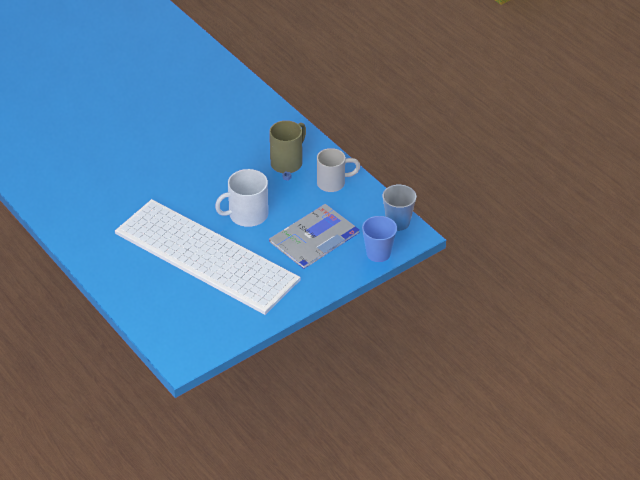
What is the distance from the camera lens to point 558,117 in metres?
5.174

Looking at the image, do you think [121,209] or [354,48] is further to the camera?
[354,48]

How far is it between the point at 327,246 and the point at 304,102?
5.750 ft

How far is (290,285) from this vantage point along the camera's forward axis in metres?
3.452

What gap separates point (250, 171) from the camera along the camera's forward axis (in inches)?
141.80

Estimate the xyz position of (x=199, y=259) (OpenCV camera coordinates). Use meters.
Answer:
(-0.272, 0.044, 3.504)

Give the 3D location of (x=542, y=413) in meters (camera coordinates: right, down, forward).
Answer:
(0.613, 0.478, 4.278)

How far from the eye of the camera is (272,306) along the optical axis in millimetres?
3417

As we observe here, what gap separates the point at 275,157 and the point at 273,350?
893 millimetres

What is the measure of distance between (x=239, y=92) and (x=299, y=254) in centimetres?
61.2

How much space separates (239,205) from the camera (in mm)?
3562

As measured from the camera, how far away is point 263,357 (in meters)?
4.422

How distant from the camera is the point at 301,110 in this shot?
5199mm

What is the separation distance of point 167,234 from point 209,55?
2.258ft

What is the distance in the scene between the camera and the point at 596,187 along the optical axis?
4.930 m

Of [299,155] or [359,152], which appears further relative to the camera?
[359,152]

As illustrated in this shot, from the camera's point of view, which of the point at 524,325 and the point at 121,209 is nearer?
the point at 121,209
